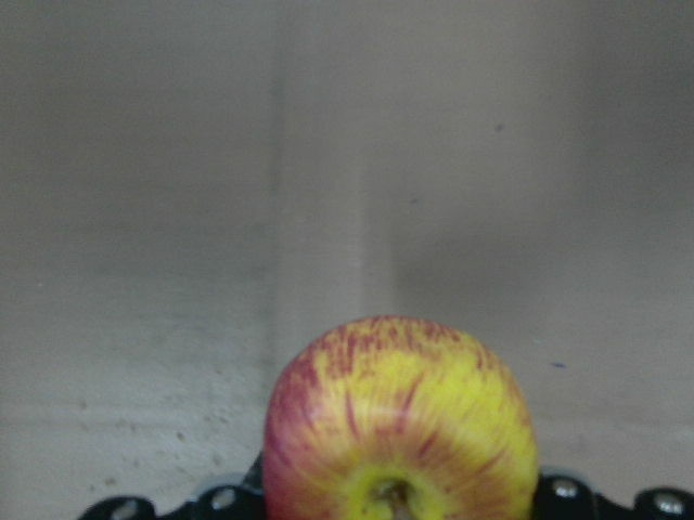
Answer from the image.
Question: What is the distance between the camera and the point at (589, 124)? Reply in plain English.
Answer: Relative to the camera, the point at (589, 124) sits at a depth of 9.4 inches.

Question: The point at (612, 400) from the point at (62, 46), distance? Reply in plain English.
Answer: The point at (612, 400) and the point at (62, 46) are 12.6 inches apart.

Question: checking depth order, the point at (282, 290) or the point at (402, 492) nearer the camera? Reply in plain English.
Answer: Of the point at (282, 290) and the point at (402, 492), nearest the camera position is the point at (402, 492).

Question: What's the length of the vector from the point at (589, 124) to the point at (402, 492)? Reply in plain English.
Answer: As the crow flies, the point at (589, 124) to the point at (402, 492) is 7.8 inches.

